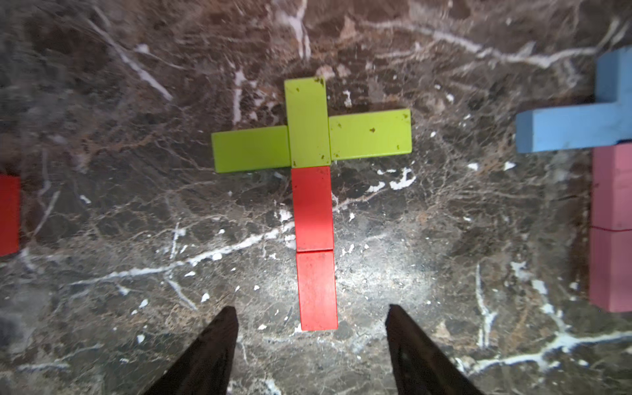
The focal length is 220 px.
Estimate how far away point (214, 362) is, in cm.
7.5
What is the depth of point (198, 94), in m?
0.176
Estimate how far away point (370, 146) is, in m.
0.163
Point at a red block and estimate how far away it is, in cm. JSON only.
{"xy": [314, 264], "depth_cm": 17.2}
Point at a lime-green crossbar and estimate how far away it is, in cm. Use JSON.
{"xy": [367, 135], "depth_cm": 16.2}
